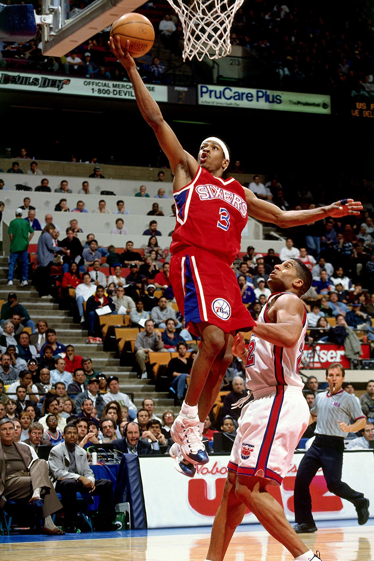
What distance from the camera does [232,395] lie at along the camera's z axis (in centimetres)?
1188

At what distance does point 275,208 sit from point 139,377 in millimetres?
9315

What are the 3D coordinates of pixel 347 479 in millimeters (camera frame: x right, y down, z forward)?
(2291, 2834, 10008)

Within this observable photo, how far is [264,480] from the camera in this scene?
4.75 meters

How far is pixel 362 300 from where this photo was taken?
17406 millimetres

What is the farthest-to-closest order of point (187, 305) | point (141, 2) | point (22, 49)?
point (22, 49) > point (141, 2) > point (187, 305)

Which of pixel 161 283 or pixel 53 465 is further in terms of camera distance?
pixel 161 283

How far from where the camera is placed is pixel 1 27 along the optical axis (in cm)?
611

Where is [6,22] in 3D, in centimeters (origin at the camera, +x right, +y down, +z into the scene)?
(-157, -225, 612)

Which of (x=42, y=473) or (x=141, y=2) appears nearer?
(x=141, y=2)

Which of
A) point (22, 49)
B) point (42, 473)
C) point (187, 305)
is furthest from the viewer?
point (22, 49)

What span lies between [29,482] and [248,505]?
4.55 meters

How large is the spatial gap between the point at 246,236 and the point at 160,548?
15447 millimetres

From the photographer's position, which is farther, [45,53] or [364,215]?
[364,215]

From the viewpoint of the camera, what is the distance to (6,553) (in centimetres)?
670

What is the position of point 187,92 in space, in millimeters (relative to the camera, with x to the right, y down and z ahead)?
(6, -5603, 21000)

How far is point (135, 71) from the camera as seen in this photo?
4.55 metres

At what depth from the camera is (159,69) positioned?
21.1m

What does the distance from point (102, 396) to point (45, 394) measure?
1.06 metres

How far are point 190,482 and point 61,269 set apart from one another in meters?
8.05

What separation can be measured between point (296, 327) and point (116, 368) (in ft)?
31.9

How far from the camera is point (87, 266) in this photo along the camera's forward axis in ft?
52.6

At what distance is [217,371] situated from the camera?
461 cm
